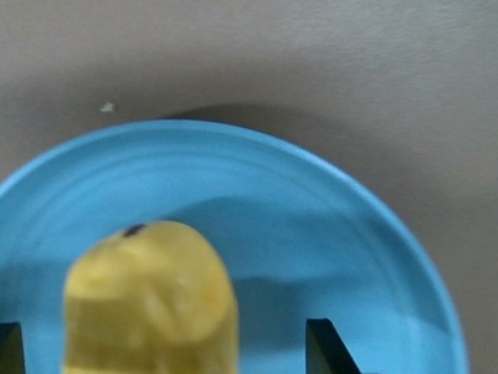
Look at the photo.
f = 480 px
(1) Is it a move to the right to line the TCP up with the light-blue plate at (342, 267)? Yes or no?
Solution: Yes.
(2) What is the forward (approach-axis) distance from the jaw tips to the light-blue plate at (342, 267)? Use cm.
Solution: 1.3 cm.
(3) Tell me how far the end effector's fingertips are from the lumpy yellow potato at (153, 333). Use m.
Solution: 0.019 m.
